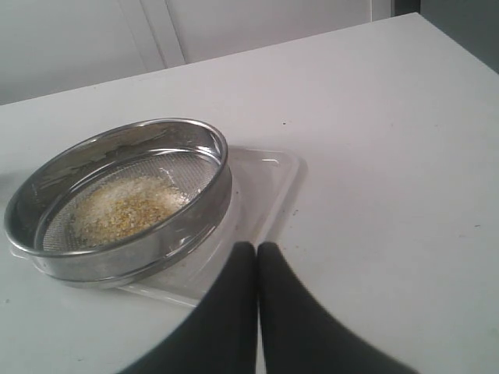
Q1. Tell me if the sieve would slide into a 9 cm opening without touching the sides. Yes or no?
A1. No.

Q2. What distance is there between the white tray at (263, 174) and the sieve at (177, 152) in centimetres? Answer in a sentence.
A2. The distance from the white tray at (263, 174) to the sieve at (177, 152) is 11.1 cm.

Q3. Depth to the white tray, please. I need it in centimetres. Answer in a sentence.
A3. Relative to the camera, the white tray sits at a depth of 41.7 cm.

